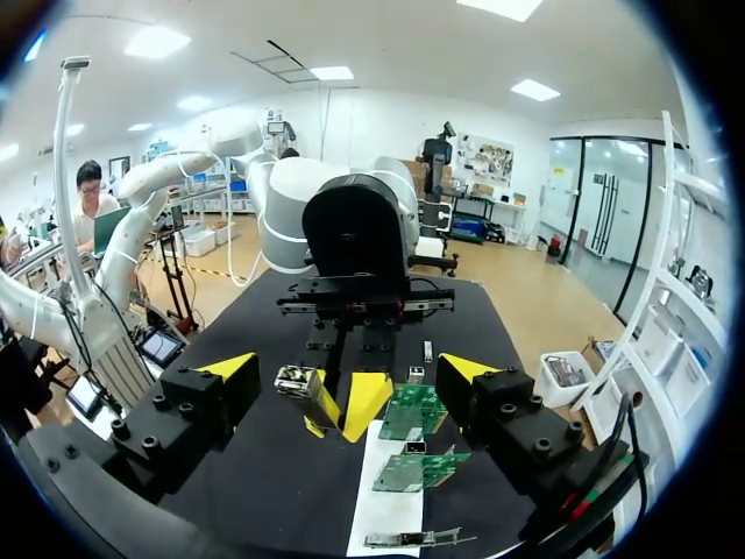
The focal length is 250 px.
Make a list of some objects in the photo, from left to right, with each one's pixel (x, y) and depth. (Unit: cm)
1. black tablet: [160, 347]; 82.6 cm
2. black tripod: [174, 274]; 130.1 cm
3. white plastic bin: [203, 242]; 260.1 cm
4. white plastic bin: [221, 238]; 293.9 cm
5. green circuit board: [404, 473]; 15.8 cm
6. green circuit board: [412, 412]; 22.8 cm

